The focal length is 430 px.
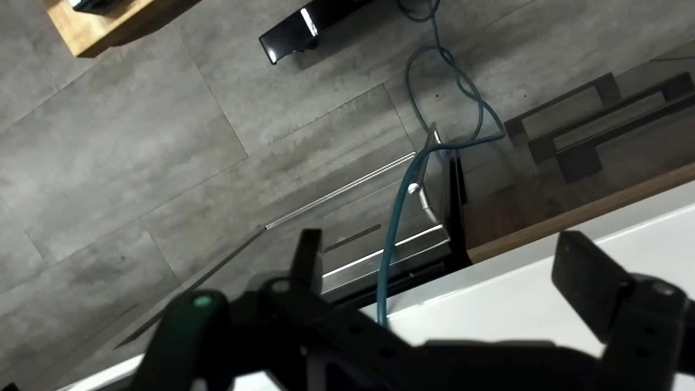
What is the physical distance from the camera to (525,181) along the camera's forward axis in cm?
49.8

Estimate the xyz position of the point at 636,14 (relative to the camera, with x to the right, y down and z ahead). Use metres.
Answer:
(0.657, -0.413, 0.980)

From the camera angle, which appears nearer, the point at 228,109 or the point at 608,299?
the point at 608,299

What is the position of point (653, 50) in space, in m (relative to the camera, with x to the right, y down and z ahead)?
(0.703, -0.334, 0.988)

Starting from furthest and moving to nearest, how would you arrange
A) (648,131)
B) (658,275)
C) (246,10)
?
(246,10), (648,131), (658,275)

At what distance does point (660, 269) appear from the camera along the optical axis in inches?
12.46

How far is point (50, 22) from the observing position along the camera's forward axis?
4.412 ft

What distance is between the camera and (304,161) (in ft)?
4.144

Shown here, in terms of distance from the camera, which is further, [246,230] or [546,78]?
[246,230]

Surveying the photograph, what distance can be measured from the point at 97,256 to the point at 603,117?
158.7 cm

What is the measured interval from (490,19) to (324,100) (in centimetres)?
46.9

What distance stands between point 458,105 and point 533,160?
1.919ft

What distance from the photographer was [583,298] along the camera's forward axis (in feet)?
0.452

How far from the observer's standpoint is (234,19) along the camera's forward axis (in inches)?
47.62

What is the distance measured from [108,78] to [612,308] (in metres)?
1.513

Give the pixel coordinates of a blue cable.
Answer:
(391,242)

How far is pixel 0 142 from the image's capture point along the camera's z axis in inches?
59.21

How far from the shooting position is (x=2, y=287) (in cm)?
168.8
